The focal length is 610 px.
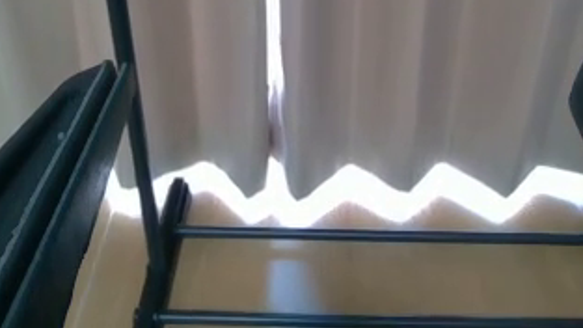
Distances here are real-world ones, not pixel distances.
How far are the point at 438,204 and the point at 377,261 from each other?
0.562 ft

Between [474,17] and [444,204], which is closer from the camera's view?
[474,17]

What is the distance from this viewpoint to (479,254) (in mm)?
985

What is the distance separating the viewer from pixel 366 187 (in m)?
1.076

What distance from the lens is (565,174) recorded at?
1073 millimetres

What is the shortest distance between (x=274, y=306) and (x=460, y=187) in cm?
39.0

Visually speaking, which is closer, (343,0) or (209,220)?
(343,0)

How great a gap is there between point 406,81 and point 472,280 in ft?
1.053

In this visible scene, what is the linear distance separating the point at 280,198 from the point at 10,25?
1.653ft

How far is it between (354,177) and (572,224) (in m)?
0.372

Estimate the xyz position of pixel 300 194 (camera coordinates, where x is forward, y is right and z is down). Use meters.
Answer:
(1.055, 0.013, 0.048)

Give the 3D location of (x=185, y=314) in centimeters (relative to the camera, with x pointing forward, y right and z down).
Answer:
(89.4, -15.3, 20.9)

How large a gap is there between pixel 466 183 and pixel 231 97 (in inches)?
17.16

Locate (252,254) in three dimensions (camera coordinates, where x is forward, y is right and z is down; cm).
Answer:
(99.3, -6.5, 14.0)

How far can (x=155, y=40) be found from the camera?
908 millimetres

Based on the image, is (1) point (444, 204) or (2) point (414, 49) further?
(1) point (444, 204)

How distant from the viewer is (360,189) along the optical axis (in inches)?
42.42

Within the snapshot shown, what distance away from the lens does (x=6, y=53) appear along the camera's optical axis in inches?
36.20

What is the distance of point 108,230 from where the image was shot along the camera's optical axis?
3.383 ft

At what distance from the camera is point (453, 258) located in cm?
98.3

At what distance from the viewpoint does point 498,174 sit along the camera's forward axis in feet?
3.377
